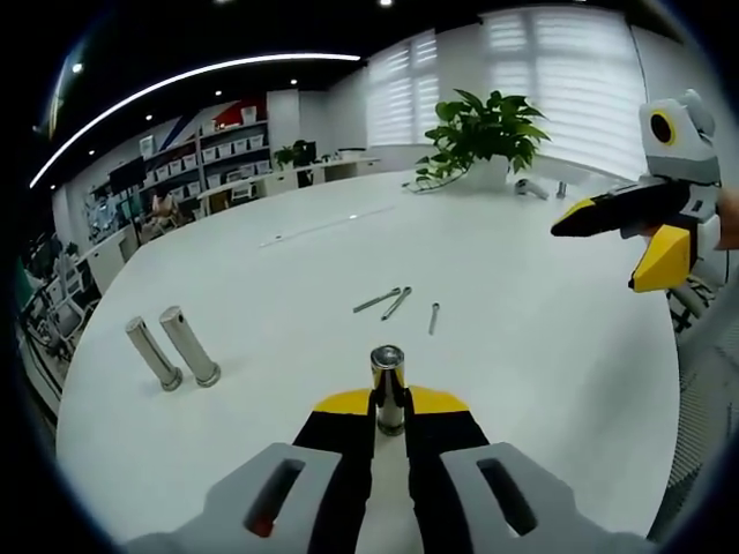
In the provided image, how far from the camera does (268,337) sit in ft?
0.64

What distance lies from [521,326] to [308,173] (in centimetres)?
423.7

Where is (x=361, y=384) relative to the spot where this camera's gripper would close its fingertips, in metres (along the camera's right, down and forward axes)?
(-0.020, 0.011, 0.038)

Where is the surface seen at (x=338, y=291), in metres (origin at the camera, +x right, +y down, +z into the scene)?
(-0.049, 0.011, 0.254)

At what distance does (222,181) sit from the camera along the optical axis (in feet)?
12.37

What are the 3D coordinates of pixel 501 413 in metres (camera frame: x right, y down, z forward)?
(0.072, 0.083, 0.124)

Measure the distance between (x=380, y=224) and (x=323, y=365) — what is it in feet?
1.04

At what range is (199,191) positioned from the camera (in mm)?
3520

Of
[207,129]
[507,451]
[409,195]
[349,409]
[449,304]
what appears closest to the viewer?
[507,451]

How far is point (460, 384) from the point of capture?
148 mm

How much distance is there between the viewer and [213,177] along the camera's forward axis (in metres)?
3.60

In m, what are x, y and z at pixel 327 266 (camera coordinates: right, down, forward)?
(-0.075, -0.020, 0.306)

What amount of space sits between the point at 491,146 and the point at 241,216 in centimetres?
78.8

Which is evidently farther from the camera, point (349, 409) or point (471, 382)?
point (471, 382)

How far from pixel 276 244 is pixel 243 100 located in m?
5.45

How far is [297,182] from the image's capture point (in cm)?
260.7

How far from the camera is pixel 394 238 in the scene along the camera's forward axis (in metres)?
0.37

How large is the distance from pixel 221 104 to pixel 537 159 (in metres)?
5.54

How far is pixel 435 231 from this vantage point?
39.5 cm

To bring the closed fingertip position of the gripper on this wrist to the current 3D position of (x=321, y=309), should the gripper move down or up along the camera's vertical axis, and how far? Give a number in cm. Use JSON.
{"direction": "up", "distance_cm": 3.1}

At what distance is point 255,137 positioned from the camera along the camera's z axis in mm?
3789

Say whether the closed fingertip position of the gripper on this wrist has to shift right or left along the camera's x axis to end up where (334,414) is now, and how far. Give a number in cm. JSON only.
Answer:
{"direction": "left", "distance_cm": 2.2}

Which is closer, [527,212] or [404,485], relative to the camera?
[404,485]

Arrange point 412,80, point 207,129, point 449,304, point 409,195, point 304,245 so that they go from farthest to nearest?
point 207,129
point 412,80
point 409,195
point 304,245
point 449,304

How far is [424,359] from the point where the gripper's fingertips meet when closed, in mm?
60

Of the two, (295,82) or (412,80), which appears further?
(295,82)

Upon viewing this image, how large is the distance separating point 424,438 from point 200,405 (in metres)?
0.17
